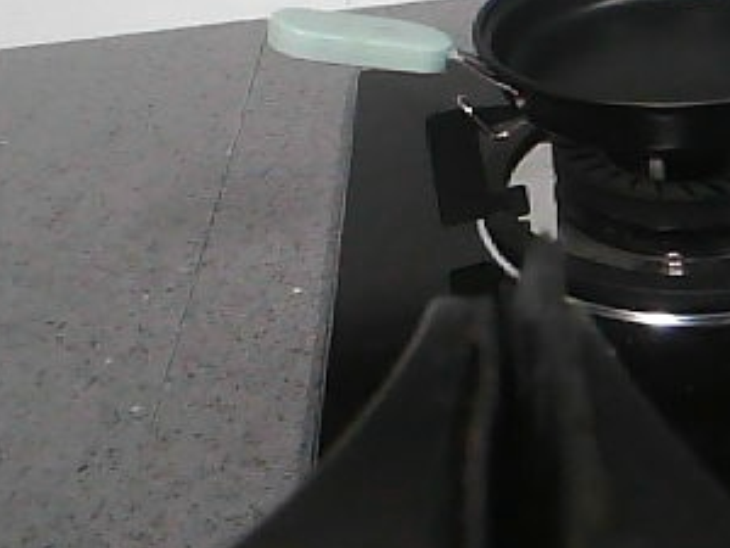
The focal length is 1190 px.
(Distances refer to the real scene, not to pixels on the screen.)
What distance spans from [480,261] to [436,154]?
51 mm

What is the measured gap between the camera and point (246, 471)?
0.42 meters

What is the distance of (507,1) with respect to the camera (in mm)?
483

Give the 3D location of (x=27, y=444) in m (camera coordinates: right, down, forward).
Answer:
(-0.115, 0.057, 0.448)

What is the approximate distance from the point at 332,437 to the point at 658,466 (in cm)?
33.3

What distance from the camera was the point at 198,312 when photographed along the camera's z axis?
496 mm

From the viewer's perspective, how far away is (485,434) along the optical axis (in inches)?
3.88

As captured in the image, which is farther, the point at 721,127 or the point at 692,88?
the point at 692,88

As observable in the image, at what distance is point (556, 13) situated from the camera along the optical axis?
1.638 feet

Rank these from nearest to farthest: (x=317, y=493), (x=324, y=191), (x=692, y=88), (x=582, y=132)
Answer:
1. (x=317, y=493)
2. (x=582, y=132)
3. (x=692, y=88)
4. (x=324, y=191)

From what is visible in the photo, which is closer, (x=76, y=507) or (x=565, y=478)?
(x=565, y=478)

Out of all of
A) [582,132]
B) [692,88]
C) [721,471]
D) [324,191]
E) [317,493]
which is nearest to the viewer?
[317,493]

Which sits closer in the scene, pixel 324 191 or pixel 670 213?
pixel 670 213

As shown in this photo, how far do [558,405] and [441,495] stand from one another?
0.02 meters

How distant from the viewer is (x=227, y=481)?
41.3cm

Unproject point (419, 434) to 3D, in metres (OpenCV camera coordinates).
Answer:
(0.004, 0.012, 0.093)

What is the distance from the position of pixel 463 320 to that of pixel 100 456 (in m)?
0.34

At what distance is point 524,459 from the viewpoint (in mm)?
103

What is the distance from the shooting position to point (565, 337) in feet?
0.35

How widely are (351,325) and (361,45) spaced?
0.360ft

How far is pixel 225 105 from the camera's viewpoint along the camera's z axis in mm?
650

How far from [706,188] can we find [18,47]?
48.5 cm

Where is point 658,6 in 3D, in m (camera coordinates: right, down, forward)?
(0.129, -0.117, 0.508)
